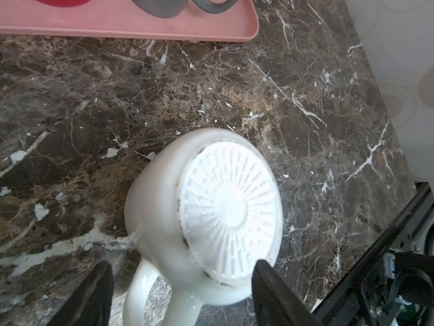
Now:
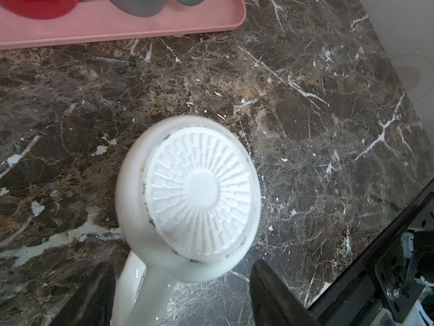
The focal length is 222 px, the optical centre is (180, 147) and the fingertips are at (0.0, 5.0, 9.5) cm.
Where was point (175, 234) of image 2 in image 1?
[206, 254]
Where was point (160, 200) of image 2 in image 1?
[193, 218]
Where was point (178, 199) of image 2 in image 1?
[210, 218]
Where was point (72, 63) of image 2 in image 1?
[86, 57]
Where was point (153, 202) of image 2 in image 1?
[186, 220]
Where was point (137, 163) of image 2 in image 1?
[169, 177]
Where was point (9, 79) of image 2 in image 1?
[17, 67]
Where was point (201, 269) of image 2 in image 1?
[229, 292]
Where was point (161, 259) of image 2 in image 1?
[191, 281]
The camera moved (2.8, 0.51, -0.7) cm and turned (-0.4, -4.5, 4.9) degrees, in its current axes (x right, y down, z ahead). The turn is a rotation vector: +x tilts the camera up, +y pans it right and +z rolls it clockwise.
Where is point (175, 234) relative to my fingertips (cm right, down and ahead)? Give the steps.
Match in image 1: (206, 254)
Lens distortion: small
Corrected for the turn = (206, 254) rotated by (0.4, 4.5, -4.9) degrees = (233, 250)
Shift in x = 233 - 175 = 58 px
Pixels from centre = 233 - 180 = 53 px
Depth = (focal length * move right - pixels from centre * move ahead) / shift = (222 * 2.8 - 53 * (-0.7)) / 58 = (621.6 - (-37.1)) / 58 = 658.7 / 58 = 11.4 cm
Right of the camera: about -0.3 cm
Down from the camera: about 4.1 cm
Offset = (right, down, depth) - fingertips = (-0.3, 4.1, 11.4) - (0.0, 5.0, 9.5) = (-0.3, -0.9, 1.9) cm
Would closing now pinch that exact spot? no
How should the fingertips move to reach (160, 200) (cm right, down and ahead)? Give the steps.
Match in image 1: (193, 218)
Lens distortion: small
Corrected for the turn = (193, 218) rotated by (0.4, 4.5, -4.9) degrees = (217, 215)
Shift in x = 217 - 160 = 57 px
Pixels from centre = 217 - 180 = 37 px
Depth = (focal length * move right - pixels from centre * move ahead) / shift = (222 * 2.8 - 37 * (-0.7)) / 57 = (621.6 - (-25.9)) / 57 = 647.5 / 57 = 11.4 cm
Right of the camera = (x - centre x) * depth / focal length = (160 - 180) * 11.4 / 222 = -1.0 cm
Down from the camera = (y - centre y) * depth / focal length = (200 - 147) * 11.4 / 222 = 2.7 cm
Offset = (right, down, depth) - fingertips = (-1.0, 2.7, 11.4) - (0.0, 5.0, 9.5) = (-1.0, -2.3, 1.9) cm
Would closing now pinch that exact spot? no
